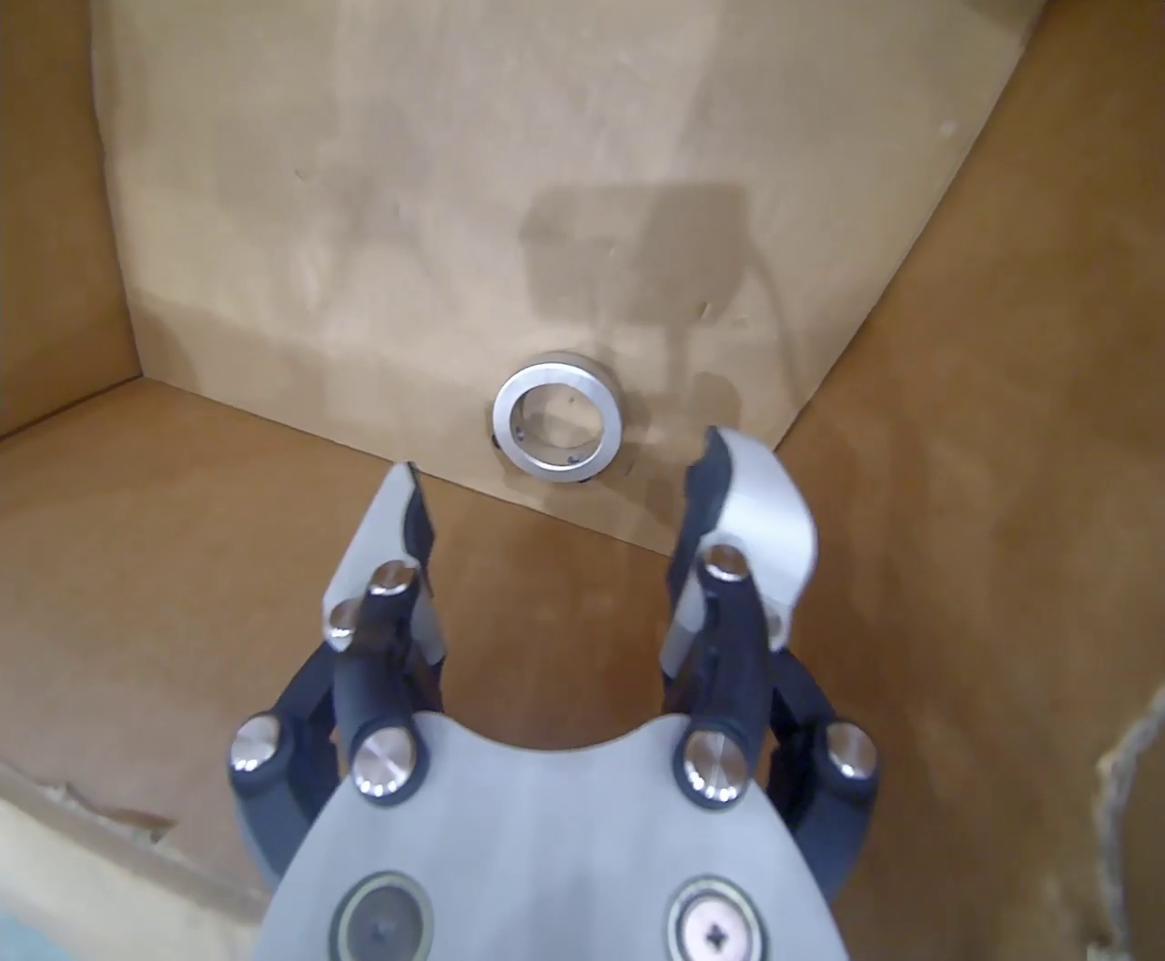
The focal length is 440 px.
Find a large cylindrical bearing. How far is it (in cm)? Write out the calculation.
Location: (564, 465)
Opposite edges: (492, 417), (623, 417)
Apparent size = 623 - 492 = 131 px
Actual size ≈ 5.0 cm
Depth = focal length · actual size / apparent size = 440 · 5.0 / 131 = 16.8 cm
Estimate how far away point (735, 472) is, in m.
0.085
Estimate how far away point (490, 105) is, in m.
0.125
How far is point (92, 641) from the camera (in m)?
0.113
